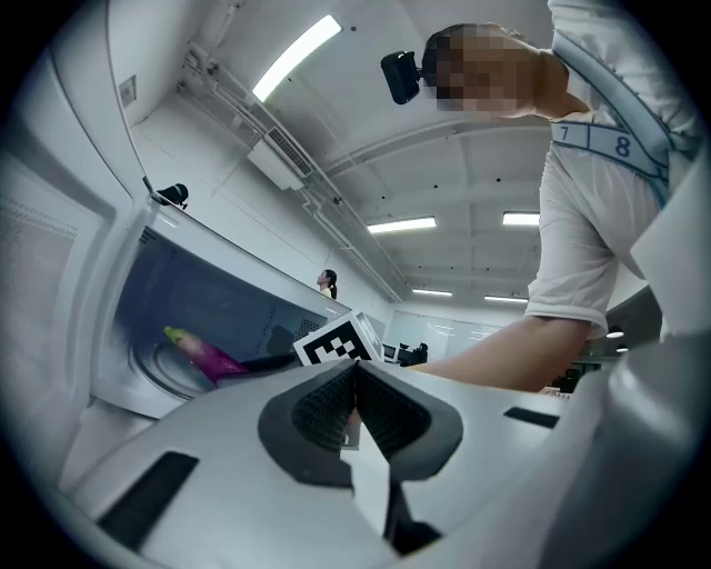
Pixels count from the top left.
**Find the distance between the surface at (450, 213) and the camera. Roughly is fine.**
That's 295 centimetres.

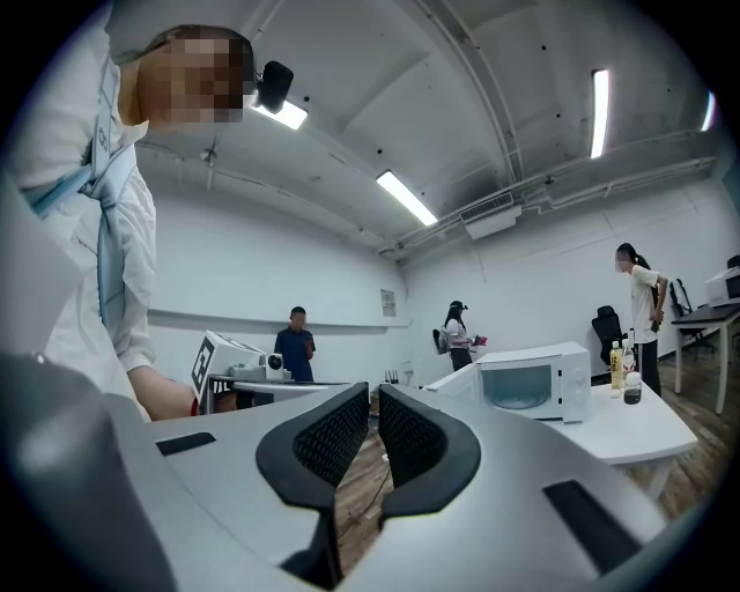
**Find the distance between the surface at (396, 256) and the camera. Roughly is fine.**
That's 399 centimetres.

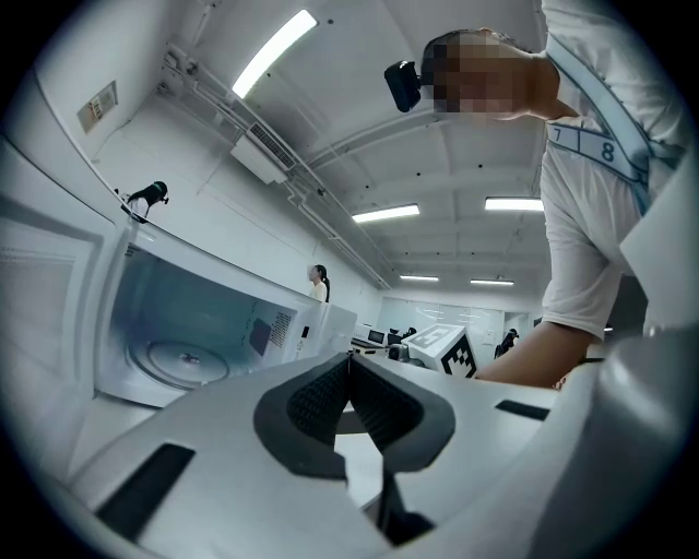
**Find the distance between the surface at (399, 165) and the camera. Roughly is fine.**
That's 245 centimetres.

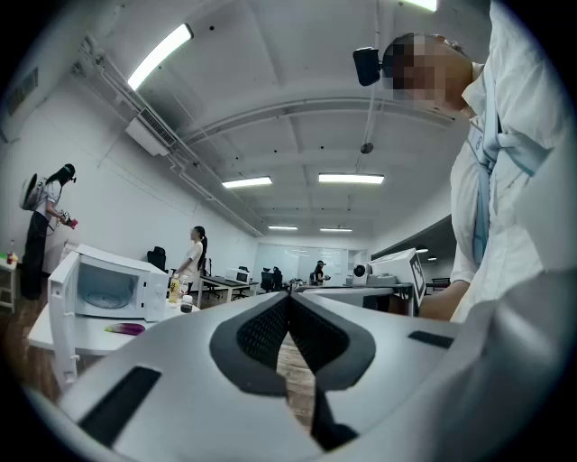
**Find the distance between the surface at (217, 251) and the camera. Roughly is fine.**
That's 425 centimetres.

